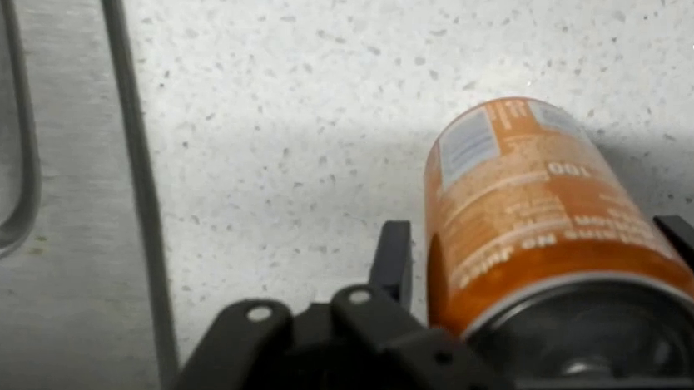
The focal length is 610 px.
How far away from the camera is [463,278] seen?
0.404 ft

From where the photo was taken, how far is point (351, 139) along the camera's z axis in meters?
0.199

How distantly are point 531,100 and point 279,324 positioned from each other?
113 millimetres

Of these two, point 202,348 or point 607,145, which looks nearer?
point 202,348

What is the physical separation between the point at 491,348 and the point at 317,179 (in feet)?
0.342

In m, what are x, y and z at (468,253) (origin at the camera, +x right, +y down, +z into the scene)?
(0.026, 0.012, 0.128)

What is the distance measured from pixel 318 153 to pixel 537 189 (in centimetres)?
8.7

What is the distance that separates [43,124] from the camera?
0.205 m

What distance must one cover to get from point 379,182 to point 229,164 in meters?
0.050

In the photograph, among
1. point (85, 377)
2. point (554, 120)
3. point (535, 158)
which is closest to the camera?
point (535, 158)

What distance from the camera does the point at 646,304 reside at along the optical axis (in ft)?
0.369

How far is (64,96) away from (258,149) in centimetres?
6.0

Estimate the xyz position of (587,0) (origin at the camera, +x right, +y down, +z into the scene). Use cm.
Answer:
(7.1, -5.8, 17.2)

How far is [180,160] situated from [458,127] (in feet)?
0.306

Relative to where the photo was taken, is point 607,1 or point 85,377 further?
point 85,377

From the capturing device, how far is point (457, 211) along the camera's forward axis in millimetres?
144

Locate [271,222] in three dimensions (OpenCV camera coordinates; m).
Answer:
(-0.026, 0.009, 0.215)

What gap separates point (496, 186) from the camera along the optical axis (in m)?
0.140

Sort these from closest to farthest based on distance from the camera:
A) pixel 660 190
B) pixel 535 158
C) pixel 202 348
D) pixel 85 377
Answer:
pixel 202 348 → pixel 535 158 → pixel 660 190 → pixel 85 377

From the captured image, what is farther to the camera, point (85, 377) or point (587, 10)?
point (85, 377)

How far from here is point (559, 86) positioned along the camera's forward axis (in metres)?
0.184

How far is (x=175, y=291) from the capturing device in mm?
232

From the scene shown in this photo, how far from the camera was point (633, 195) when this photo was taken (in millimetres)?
196
